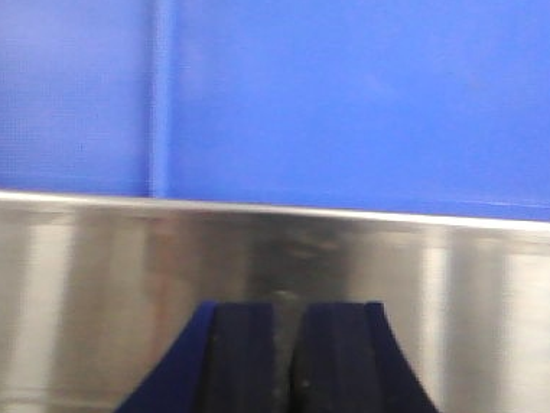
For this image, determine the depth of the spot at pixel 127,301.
21.9 cm
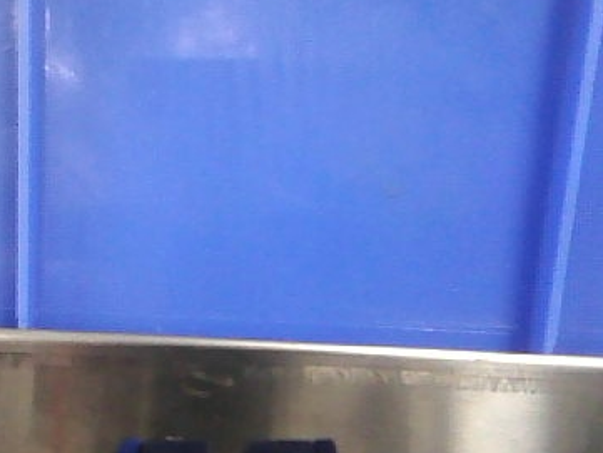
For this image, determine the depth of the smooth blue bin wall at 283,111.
21.4 cm
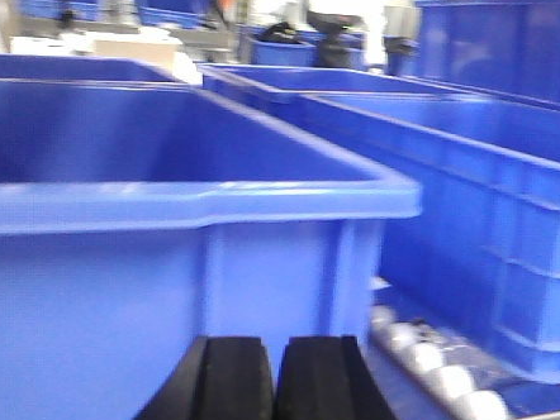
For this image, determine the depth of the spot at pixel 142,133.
68.5 cm
